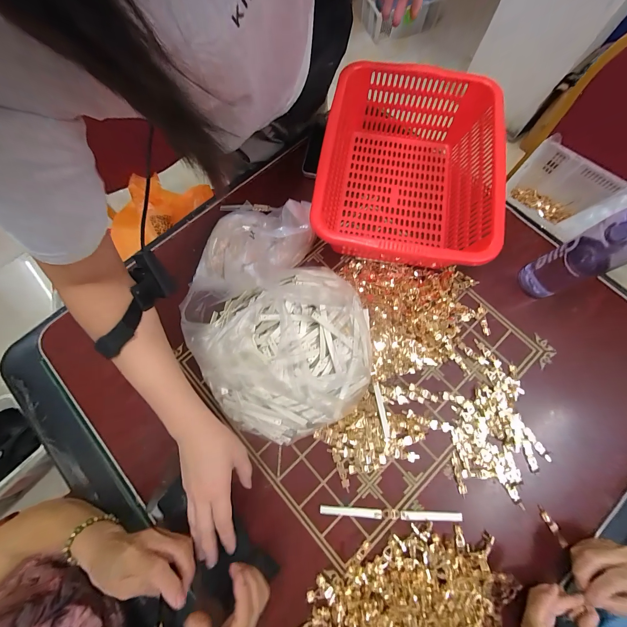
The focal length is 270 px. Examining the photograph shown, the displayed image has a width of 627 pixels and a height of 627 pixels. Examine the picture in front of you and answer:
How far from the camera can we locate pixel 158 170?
87.0cm

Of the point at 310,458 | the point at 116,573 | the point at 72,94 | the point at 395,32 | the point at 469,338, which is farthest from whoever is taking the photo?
the point at 395,32

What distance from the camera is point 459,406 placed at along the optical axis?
0.470 meters

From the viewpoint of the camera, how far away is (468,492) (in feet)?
1.430

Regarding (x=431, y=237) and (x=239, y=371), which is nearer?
(x=239, y=371)

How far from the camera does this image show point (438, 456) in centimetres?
45.3

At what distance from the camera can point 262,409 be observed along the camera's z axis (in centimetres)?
40.8

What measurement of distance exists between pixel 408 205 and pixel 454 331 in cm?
27.7

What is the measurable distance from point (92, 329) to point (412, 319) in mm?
470

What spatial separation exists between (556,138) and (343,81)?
0.718m

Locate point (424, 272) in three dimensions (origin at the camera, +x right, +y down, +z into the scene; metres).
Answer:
(0.219, -0.082, 0.539)

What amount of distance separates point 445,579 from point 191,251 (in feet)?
2.265

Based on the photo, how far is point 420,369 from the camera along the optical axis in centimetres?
48.0

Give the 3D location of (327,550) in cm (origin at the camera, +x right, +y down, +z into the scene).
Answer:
(2.2, 36.7, 42.0)

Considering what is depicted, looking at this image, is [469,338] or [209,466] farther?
[469,338]

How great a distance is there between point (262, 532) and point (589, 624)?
0.437m

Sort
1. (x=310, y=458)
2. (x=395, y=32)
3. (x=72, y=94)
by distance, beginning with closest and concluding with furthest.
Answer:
1. (x=72, y=94)
2. (x=310, y=458)
3. (x=395, y=32)

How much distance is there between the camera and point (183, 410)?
1.141 feet

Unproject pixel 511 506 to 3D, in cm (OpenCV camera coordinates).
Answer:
(31.4, 30.6, 43.1)

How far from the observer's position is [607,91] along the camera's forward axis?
32.80 inches

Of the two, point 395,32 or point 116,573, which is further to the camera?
point 395,32

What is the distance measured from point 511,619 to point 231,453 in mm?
469

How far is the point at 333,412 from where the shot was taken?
40.4 centimetres
